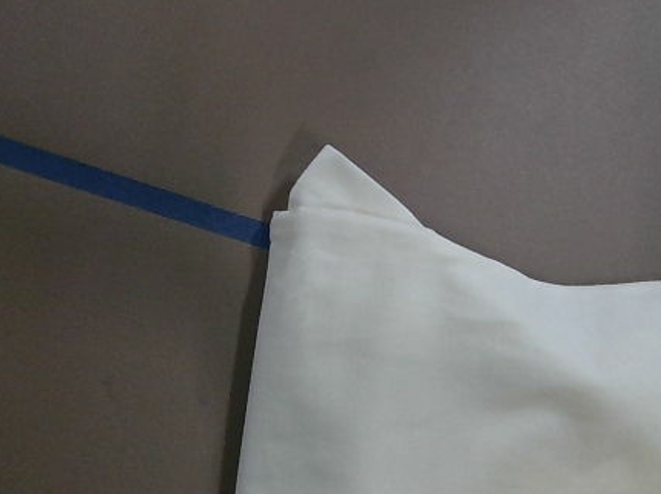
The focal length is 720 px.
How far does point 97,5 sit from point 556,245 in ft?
0.715

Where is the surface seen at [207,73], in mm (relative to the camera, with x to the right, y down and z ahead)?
(-50, -71, 296)

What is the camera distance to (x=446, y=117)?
12.35 inches

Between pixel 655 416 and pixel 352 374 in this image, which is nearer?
pixel 352 374

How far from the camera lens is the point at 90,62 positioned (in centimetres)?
28.8

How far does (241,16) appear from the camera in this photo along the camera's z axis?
30.3cm

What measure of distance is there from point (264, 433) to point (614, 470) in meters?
0.147

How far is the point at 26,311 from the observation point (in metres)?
0.268

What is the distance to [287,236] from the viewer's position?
28.3 centimetres

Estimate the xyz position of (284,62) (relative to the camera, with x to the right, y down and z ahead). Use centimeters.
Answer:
(-1.9, -7.8, 30.4)

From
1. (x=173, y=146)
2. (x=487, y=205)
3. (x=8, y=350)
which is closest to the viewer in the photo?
(x=8, y=350)

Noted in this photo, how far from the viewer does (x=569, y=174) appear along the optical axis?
1.054 ft

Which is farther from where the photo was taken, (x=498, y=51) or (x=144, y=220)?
(x=498, y=51)

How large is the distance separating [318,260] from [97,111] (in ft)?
0.342

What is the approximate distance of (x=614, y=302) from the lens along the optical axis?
308 mm

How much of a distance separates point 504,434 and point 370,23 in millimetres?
185

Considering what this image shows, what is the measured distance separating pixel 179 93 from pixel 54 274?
86 millimetres

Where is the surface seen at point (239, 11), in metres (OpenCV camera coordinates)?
(-0.038, -0.100, 0.303)

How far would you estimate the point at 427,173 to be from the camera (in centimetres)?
30.8

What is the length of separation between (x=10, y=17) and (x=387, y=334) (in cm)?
19.2

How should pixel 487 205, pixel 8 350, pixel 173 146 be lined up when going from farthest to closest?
pixel 487 205
pixel 173 146
pixel 8 350

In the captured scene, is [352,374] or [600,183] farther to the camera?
[600,183]

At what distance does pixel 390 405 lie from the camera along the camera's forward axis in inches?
10.90
